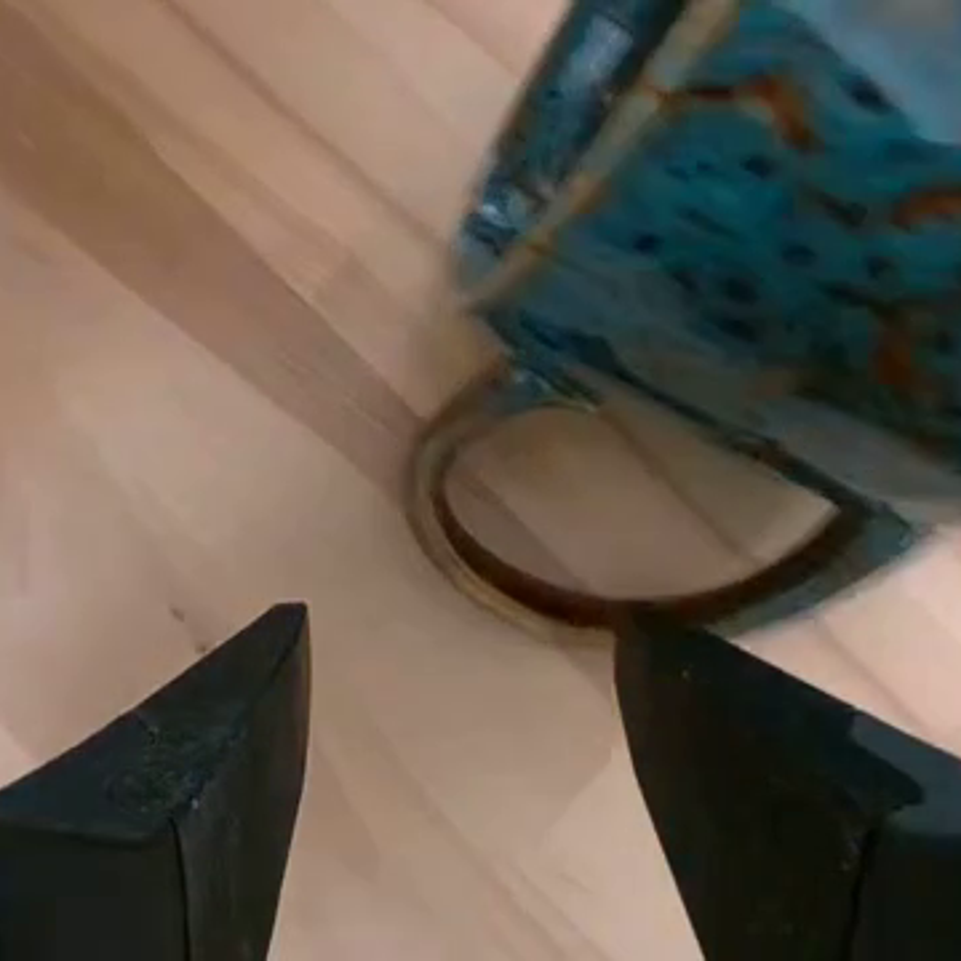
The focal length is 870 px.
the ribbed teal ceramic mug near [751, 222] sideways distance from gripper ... Right: 1 in.
